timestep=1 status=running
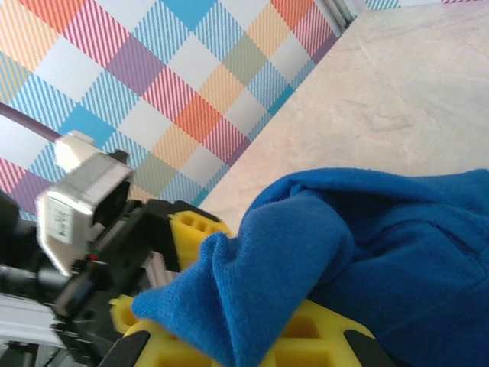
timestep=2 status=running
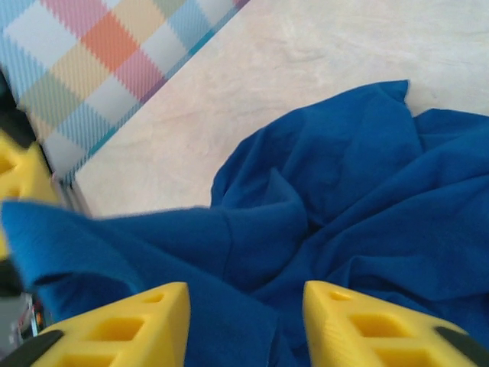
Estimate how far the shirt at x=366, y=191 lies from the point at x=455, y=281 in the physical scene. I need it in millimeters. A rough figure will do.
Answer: 102 millimeters
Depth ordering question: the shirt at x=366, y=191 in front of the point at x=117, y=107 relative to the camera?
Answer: Yes
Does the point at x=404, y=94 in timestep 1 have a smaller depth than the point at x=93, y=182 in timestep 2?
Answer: Yes
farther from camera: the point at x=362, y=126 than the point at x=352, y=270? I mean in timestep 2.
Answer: Yes
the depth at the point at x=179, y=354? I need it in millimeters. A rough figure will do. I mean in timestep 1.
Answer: 58 millimeters
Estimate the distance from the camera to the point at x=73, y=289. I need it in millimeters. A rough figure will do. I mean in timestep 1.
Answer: 175 millimeters
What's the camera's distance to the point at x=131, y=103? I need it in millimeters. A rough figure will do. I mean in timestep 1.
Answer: 634 millimeters
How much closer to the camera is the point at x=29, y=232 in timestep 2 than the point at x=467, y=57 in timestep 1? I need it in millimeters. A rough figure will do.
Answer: 339 millimeters
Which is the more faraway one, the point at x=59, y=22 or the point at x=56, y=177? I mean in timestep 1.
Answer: The point at x=56, y=177
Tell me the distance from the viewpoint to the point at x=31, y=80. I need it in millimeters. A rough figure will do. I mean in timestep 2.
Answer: 580 millimeters
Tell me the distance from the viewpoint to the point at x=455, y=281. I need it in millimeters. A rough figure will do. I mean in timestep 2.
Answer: 235 millimeters
